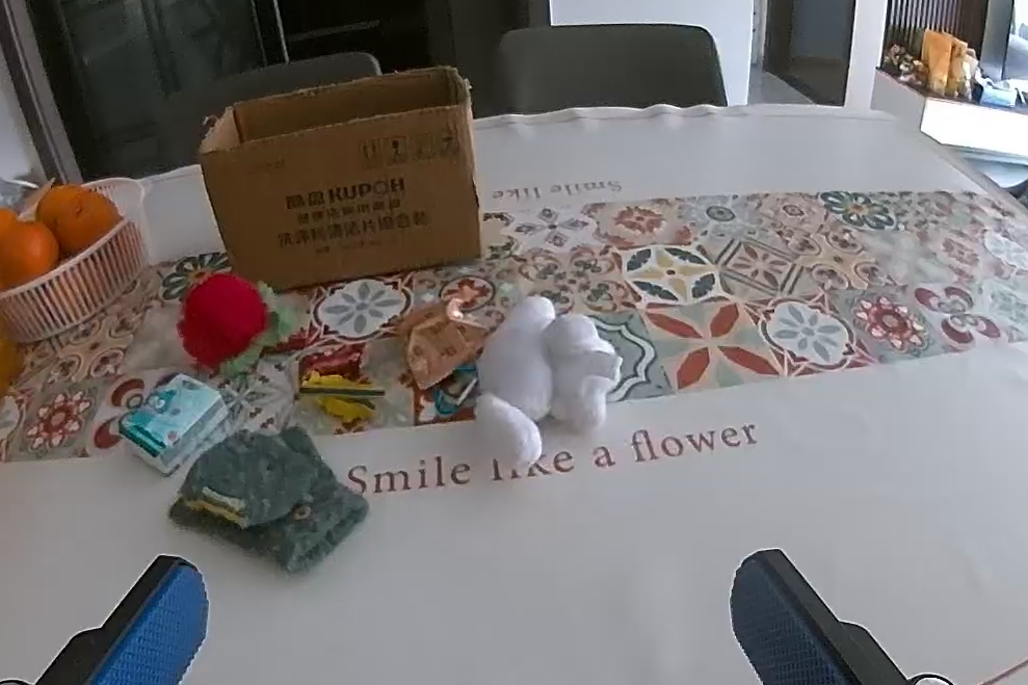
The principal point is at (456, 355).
Write the position of the red plush ball relative to the camera as x, y, z, in centimeters, using the axes x right, y down, z forward. -> -18.9, -4.8, 47.1
xyz of the white plush animal relative to the camera, in centimeters, axes x right, y down, z forward. -> 5.1, -0.6, 40.5
